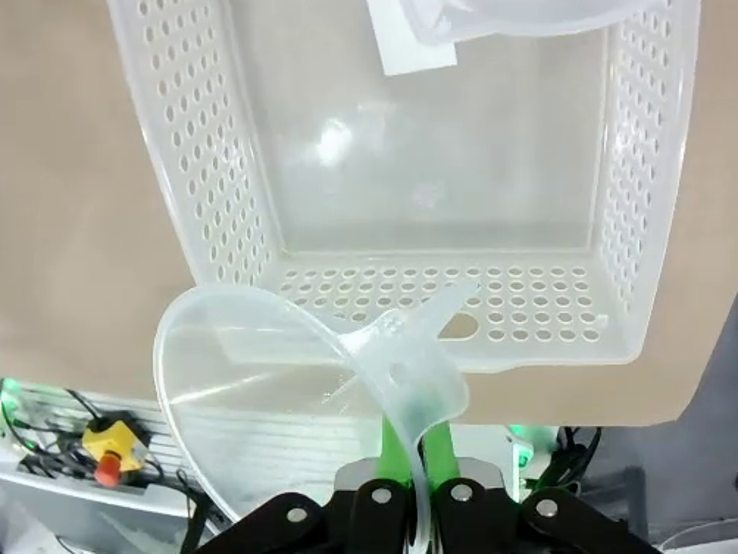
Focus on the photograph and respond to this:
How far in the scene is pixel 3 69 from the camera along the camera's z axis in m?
0.272

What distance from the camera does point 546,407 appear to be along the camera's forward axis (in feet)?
1.237

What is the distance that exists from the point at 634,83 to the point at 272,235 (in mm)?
215

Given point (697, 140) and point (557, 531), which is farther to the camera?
point (697, 140)

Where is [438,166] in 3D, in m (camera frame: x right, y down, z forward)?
(0.037, -0.059, 0.278)

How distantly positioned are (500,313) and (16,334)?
1.455 ft

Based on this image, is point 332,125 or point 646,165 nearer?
point 646,165

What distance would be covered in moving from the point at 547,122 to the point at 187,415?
0.702ft

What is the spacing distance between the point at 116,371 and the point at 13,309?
11.6 centimetres

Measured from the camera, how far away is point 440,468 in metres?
0.116

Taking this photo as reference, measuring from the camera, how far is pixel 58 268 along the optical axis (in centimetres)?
37.1

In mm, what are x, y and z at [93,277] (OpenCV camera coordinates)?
(-211, -1, 370)

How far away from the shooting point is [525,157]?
10.46 inches

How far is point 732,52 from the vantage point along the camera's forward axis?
0.680 ft

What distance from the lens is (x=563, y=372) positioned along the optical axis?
0.353 metres

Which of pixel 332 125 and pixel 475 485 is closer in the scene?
pixel 475 485

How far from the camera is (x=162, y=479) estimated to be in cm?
82.5
